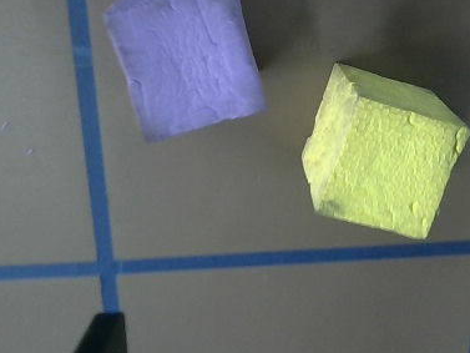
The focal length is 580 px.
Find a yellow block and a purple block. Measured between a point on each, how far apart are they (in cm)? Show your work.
Yellow block: pixel (383, 149), depth ≈ 26.7 cm
Purple block: pixel (178, 30), depth ≈ 24.7 cm
Difference in the image plane ≈ 10.6 cm
Depth difference = 26.7 − 24.7 = 2.0 cm
Distance = √(difference in the image plane² + depth difference²) = √(10.6² + 2.0²) = 10.8 cm
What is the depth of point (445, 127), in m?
0.264
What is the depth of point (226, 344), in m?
0.378
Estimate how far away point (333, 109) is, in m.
0.298
